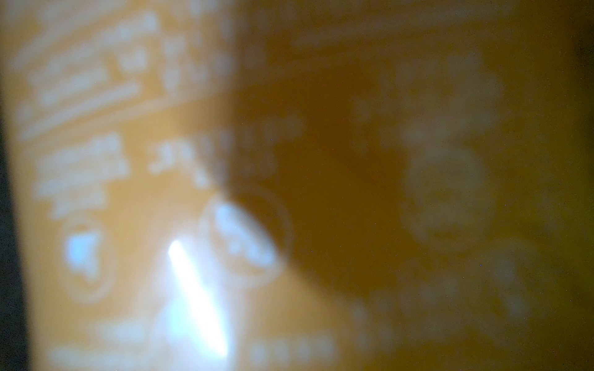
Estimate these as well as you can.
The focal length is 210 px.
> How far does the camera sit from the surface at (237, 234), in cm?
Roughly 2.2 cm
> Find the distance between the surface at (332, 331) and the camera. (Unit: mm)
Roughly 20 mm
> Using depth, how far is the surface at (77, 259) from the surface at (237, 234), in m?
Roughly 0.020 m
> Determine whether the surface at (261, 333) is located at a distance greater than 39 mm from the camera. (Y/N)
N
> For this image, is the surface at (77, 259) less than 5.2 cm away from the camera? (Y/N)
Y
